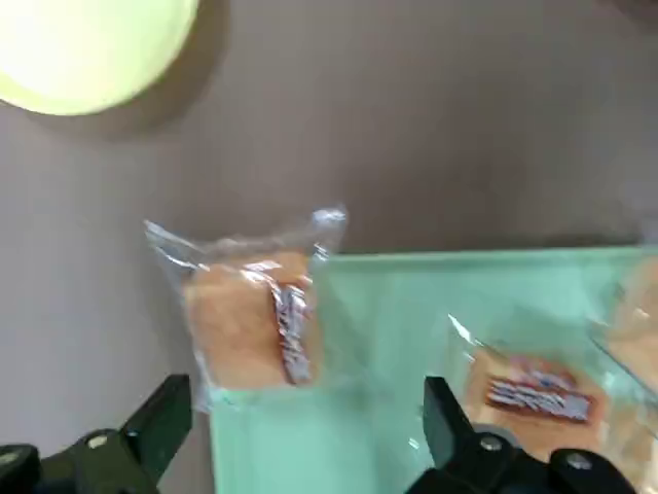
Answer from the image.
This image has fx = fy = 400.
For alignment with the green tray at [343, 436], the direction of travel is right.
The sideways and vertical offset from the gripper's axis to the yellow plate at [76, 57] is one hundred sixty-seven millimetres left and one hundred sixty-eight millimetres up.
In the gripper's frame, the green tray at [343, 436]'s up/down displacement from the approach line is ninety-nine millimetres down.
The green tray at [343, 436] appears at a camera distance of two hundred eighty-nine millimetres.
